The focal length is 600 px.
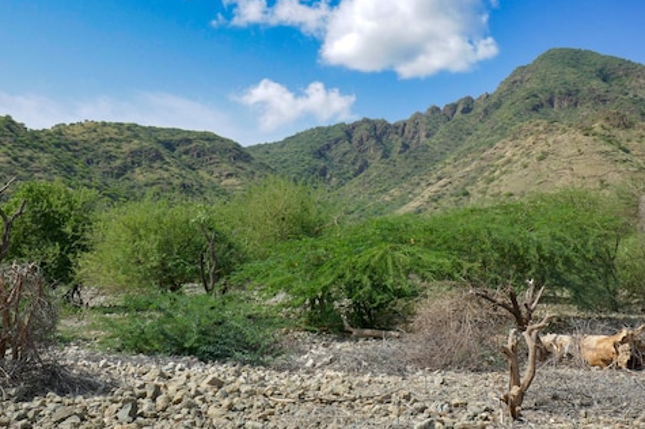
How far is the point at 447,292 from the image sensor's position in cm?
1210

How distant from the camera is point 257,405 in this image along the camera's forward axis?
7133 mm

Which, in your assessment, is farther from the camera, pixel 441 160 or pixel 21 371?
pixel 441 160

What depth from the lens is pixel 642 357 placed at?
10645 mm

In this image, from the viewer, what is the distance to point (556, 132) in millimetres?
57627

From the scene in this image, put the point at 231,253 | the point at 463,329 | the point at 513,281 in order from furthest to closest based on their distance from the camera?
the point at 231,253, the point at 513,281, the point at 463,329

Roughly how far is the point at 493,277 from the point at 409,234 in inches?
98.8

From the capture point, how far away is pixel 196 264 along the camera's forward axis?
21046 millimetres

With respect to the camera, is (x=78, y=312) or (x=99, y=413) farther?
(x=78, y=312)

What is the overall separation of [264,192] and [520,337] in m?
14.2

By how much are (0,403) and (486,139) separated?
72.5m

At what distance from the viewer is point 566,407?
7.03 meters

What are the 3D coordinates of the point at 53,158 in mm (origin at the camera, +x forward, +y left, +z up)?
(63837, 28288, 5896)

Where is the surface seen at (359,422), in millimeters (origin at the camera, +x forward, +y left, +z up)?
(6561, -407, -2312)

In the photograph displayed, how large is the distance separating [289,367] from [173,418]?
4.09 m

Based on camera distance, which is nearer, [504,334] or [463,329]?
[463,329]

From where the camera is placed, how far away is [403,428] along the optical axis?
6388 millimetres

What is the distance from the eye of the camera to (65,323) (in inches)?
686

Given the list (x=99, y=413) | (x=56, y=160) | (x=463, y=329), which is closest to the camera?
(x=99, y=413)

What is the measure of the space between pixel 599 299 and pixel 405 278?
7171mm

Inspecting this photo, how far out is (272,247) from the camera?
1835 cm

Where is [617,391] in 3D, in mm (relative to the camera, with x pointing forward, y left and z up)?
(7644, -3827, -2302)

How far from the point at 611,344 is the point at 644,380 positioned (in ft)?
5.65
